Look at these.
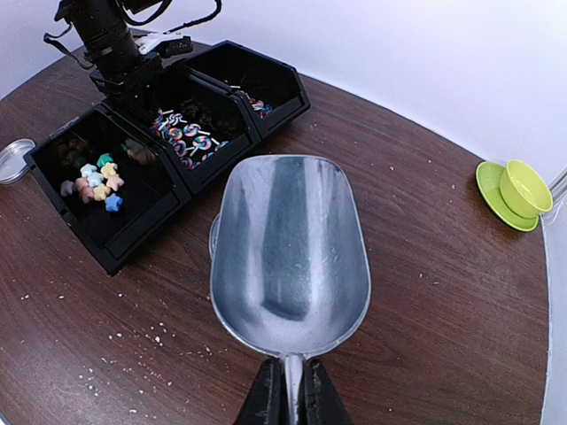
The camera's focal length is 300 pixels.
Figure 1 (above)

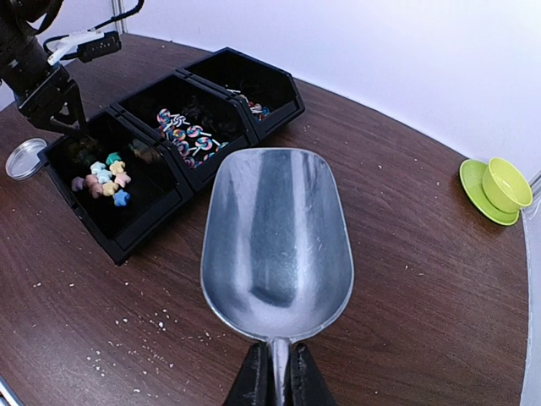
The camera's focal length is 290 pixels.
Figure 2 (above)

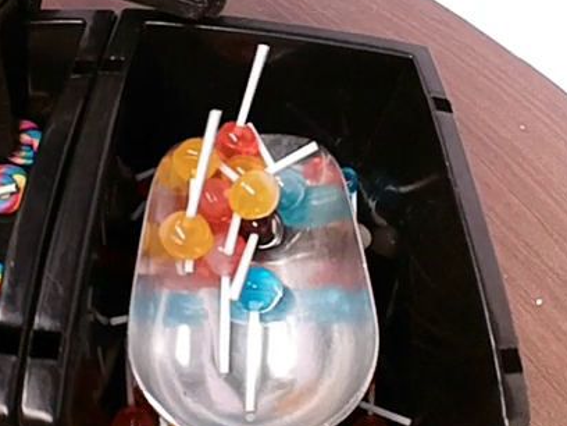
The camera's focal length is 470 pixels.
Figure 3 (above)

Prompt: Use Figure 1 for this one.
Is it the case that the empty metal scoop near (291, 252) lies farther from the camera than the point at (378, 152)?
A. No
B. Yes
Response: A.

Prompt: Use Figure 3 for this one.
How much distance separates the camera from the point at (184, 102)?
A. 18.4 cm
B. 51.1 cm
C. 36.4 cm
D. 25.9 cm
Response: A.

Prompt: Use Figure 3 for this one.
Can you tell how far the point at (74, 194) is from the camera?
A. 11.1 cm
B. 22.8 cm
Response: A.

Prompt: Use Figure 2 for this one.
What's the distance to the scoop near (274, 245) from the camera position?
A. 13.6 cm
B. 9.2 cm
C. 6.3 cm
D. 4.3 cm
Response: A.

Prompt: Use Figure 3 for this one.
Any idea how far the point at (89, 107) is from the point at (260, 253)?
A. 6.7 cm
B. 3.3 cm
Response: A.

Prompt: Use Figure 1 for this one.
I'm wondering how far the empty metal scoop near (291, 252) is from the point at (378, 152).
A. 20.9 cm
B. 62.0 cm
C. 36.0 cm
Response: C.

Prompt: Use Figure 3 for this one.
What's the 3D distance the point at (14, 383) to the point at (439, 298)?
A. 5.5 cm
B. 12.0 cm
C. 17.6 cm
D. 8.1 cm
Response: B.

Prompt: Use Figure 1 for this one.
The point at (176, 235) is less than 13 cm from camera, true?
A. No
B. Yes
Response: A.

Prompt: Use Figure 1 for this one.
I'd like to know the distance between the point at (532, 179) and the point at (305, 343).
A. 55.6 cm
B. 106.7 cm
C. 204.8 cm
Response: A.

